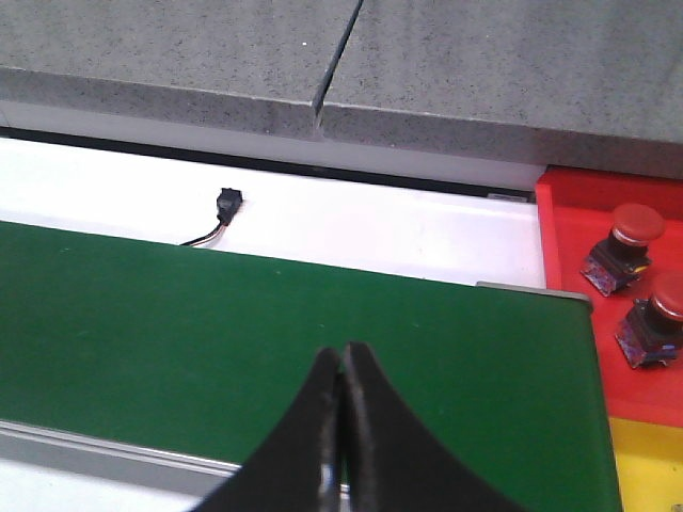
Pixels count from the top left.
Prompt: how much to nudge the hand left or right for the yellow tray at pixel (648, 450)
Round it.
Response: Right 8 inches.

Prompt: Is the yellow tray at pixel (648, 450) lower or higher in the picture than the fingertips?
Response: Lower.

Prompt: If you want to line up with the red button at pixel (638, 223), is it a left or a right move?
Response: Right.

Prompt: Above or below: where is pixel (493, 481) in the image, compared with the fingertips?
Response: Below.

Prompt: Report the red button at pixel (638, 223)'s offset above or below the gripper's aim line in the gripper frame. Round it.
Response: Down 2 inches.

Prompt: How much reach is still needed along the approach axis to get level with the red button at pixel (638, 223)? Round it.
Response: About 11 inches.

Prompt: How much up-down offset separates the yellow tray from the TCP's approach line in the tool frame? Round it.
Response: Down 7 inches.

